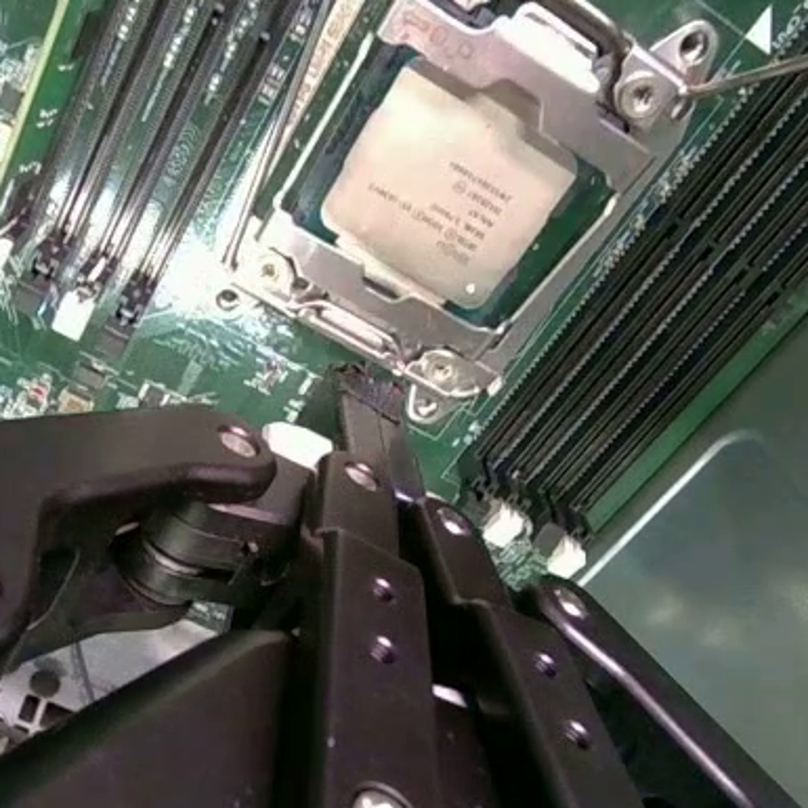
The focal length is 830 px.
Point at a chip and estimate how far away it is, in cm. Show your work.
Location: (450, 185)
Endpoints: (385, 282), (509, 92)
Apparent size = sqrt((509 - 385)^2 + (282 - 92)^2) = 227 px
True size: about 4.5 cm
Distance from the camera = focal length * true size / apparent size = 830 * 4.5 / 227 = 16.5 cm
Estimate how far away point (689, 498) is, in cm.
20.6
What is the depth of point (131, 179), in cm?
17.9
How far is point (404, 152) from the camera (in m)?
0.169
